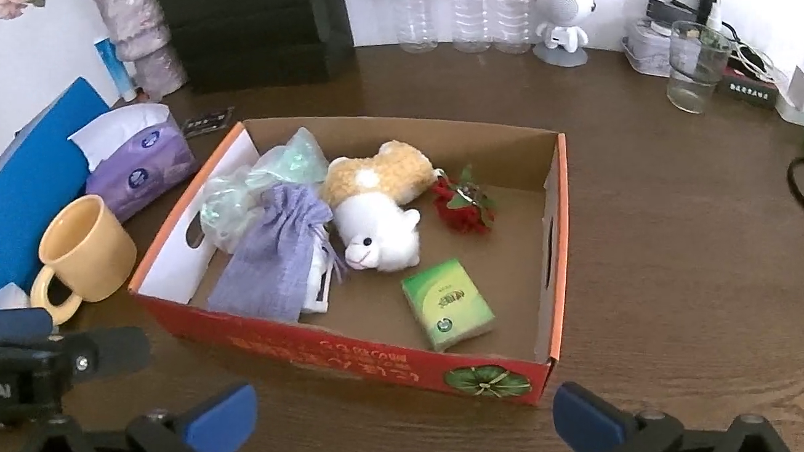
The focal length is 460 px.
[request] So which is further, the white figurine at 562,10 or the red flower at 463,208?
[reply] the white figurine
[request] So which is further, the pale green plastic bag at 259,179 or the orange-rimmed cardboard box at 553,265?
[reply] the pale green plastic bag
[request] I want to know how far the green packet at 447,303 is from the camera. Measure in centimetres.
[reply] 34.7 cm
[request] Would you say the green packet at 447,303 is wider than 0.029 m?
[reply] yes
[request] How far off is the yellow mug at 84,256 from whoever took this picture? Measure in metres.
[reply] 0.377 m
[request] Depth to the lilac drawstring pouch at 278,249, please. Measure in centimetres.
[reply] 36.3 cm
